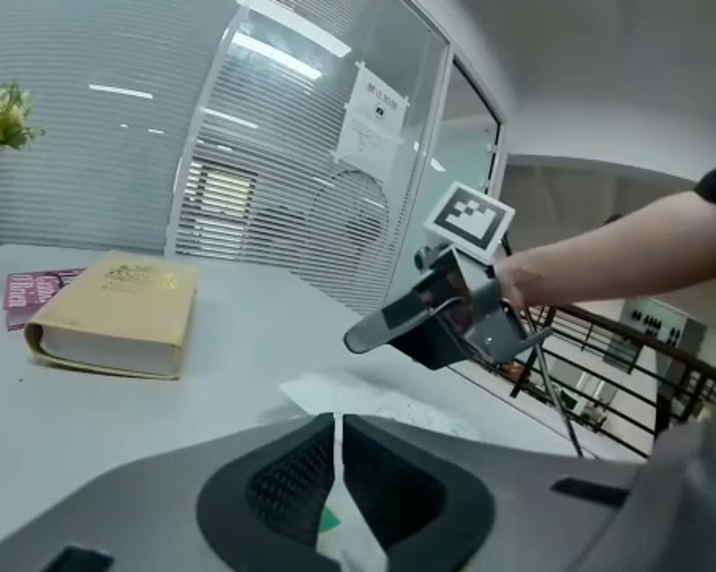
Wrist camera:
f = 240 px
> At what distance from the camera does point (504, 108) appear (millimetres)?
1746 mm
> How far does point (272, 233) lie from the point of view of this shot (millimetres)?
877 mm
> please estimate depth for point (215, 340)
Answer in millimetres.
285 mm
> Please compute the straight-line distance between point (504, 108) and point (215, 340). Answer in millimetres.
2728 mm
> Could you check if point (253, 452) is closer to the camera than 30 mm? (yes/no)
no
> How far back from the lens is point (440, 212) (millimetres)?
206 mm
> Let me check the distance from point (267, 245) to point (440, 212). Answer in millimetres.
798 mm
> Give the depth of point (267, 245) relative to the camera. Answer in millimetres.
878 mm
